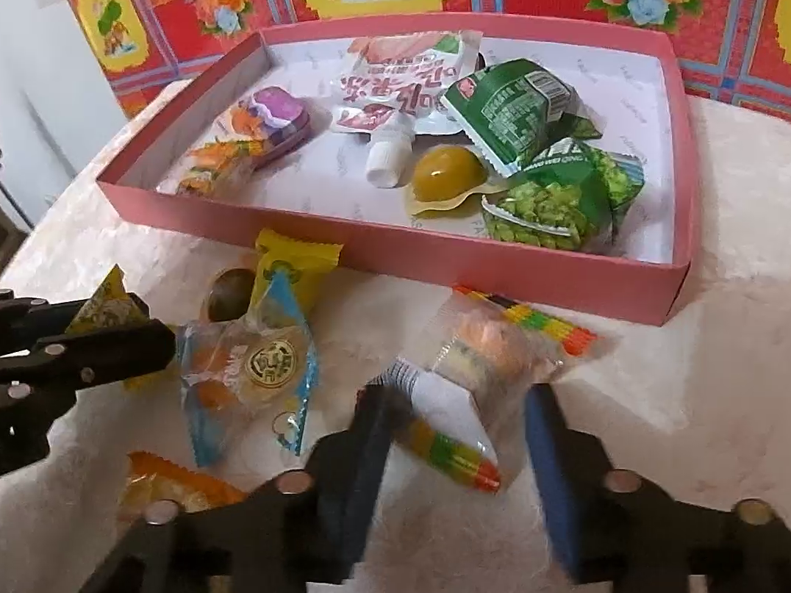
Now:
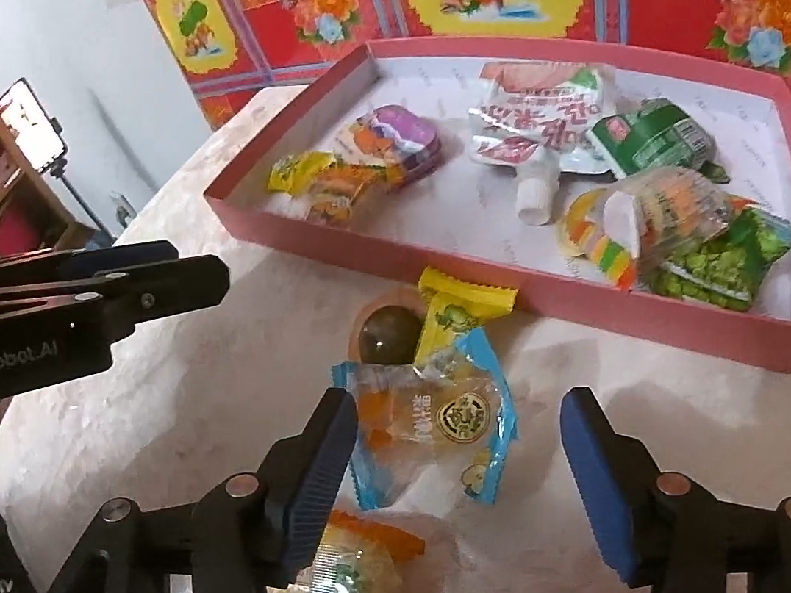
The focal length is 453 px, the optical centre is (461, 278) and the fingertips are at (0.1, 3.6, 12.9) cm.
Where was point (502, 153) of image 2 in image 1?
[360, 122]
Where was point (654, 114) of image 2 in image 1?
[502, 68]
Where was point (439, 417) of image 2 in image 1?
[247, 362]
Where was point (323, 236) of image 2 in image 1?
[188, 208]
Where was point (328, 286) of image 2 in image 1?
[194, 258]
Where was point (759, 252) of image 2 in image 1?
[606, 193]
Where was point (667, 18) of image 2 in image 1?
out of view
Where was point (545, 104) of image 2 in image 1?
[404, 71]
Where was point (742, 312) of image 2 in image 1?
[571, 251]
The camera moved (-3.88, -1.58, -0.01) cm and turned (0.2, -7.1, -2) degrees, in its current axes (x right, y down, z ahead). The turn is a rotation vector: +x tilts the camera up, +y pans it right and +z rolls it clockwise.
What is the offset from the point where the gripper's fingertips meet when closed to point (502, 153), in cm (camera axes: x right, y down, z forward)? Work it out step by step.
In image 1: (360, 122)
Lens distortion: too large to triangulate
Estimated depth ≈ 20.5 cm
Right of the camera ≈ 1.9 cm
Down from the camera ≈ -5.8 cm
From the fingertips = (right, down, depth) − fingertips = (1.9, -5.8, 20.5) − (0.1, 3.6, 12.9) = (1.8, -9.4, 7.6) cm
Would the fingertips close on that exact spot? no
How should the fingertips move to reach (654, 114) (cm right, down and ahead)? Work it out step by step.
In image 1: (502, 68)
Lens distortion: too large to triangulate
Estimated depth ≈ 16.6 cm
Right of the camera ≈ 8.0 cm
Down from the camera ≈ -6.8 cm
From the fingertips = (right, down, depth) − fingertips = (8.0, -6.8, 16.6) − (0.1, 3.6, 12.9) = (7.9, -10.4, 3.7) cm
Would the fingertips close on that exact spot? no
